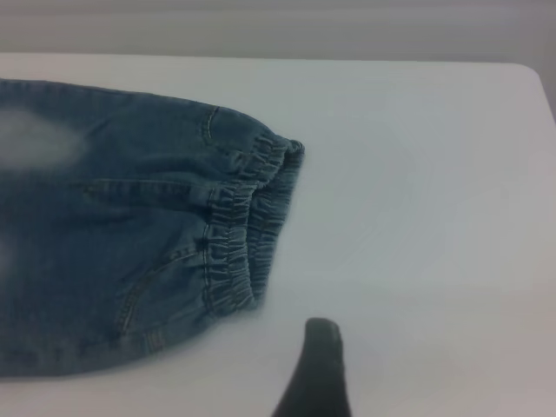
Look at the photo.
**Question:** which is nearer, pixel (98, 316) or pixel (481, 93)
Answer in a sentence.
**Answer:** From the camera's viewpoint, the closer of pixel (98, 316) and pixel (481, 93) is pixel (98, 316).

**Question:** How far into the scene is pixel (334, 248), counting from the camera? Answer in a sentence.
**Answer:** Relative to the camera, pixel (334, 248) sits at a depth of 52.4 cm.

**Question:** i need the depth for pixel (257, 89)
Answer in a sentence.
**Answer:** From where the picture was taken, pixel (257, 89) is about 70.7 cm away.

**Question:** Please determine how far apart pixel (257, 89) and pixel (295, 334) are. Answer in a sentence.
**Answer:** The real-world distance between pixel (257, 89) and pixel (295, 334) is approximately 36.6 cm.

